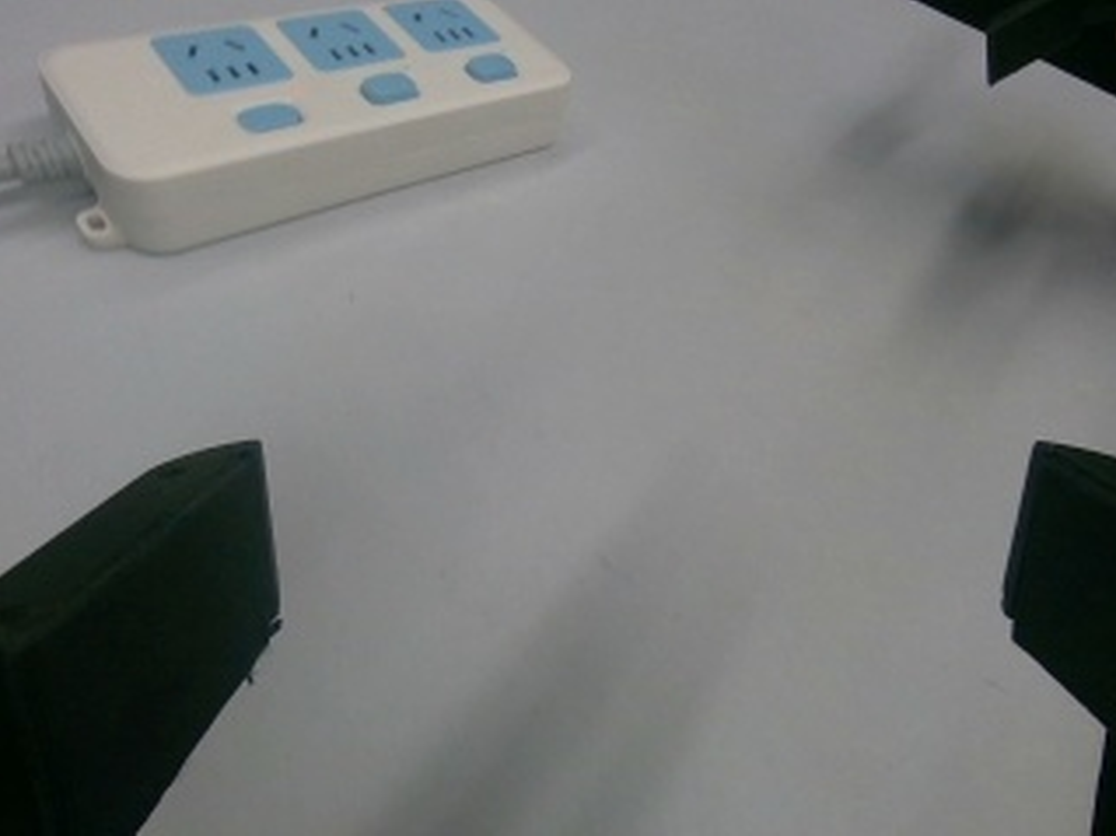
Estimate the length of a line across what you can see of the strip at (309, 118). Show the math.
Physical size ≈ 16.6 cm
Opposite edges: (72, 156), (569, 78)
Apparent size = √((569 − 72)² + (156 − 78)²) = 503 px
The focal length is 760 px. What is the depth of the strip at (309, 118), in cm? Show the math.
Distance from the camera = focal length × physical size ÷ apparent size = 760 × 16.6 ÷ 503 = 25.1 cm
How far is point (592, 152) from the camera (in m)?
0.309
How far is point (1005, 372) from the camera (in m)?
0.287
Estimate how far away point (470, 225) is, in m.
0.266
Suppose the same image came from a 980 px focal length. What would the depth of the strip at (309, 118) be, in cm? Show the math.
Distance from the camera = focal length × physical size ÷ apparent size = 980 × 16.6 ÷ 503 = 32.3 cm
